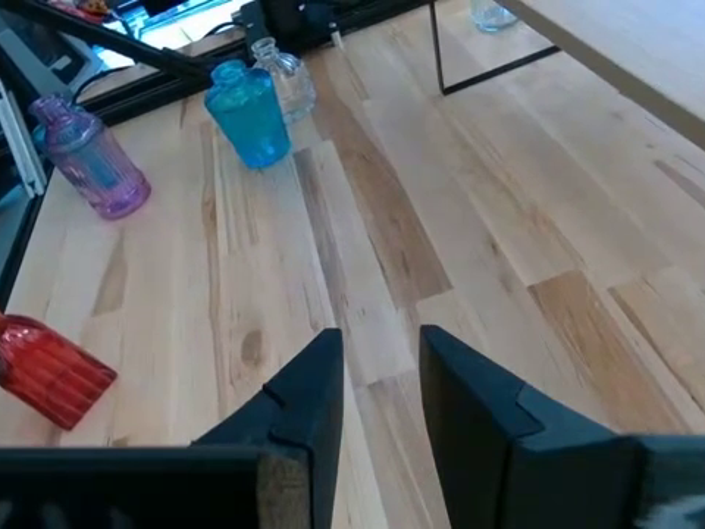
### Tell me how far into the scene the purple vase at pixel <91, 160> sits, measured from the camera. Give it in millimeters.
around 465 millimeters

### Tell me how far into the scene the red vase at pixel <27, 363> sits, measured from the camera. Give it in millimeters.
around 312 millimeters

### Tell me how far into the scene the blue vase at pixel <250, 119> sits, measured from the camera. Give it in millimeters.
around 455 millimeters

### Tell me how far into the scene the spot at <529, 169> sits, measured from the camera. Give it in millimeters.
around 400 millimeters

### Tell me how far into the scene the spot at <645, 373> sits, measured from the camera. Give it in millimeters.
around 274 millimeters

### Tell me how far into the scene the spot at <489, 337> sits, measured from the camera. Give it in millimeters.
around 312 millimeters

